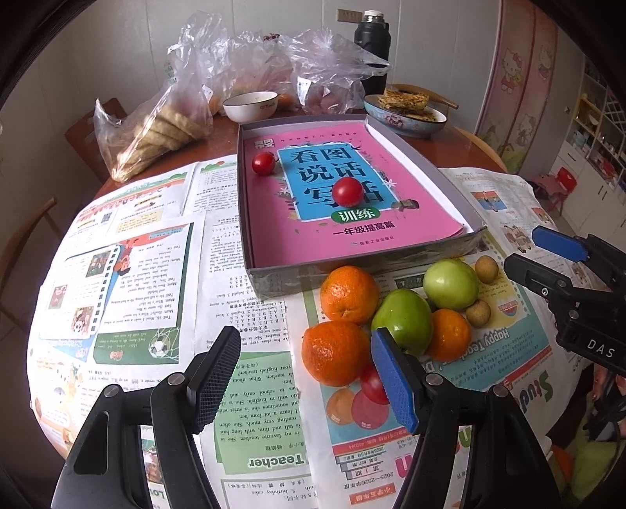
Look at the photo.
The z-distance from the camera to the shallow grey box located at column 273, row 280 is 17.0 cm.
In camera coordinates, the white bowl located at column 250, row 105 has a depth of 36.2 cm.
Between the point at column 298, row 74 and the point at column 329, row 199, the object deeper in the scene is the point at column 298, row 74.
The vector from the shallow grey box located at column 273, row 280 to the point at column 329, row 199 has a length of 12.4 cm.
